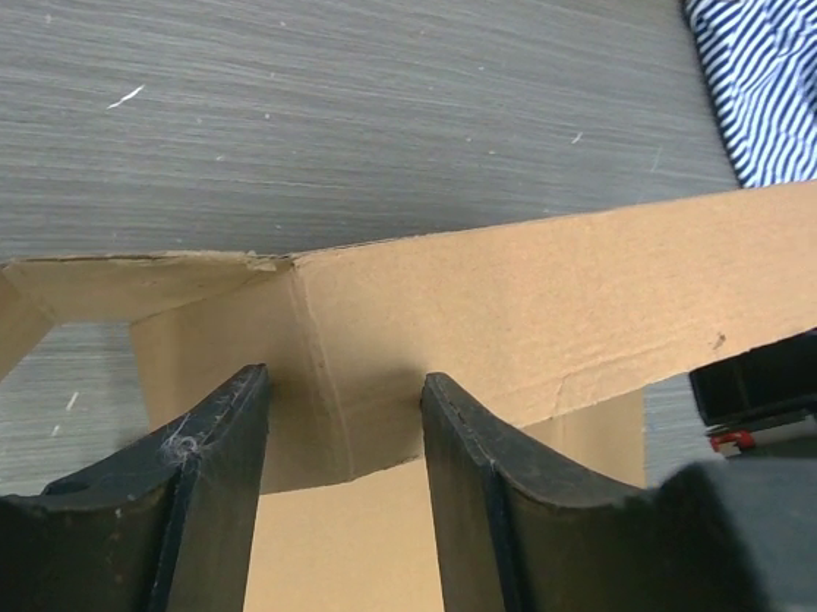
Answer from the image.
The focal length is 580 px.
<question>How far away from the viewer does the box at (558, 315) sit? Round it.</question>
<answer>17 cm</answer>
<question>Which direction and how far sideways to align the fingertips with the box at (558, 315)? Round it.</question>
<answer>right: 6 cm</answer>
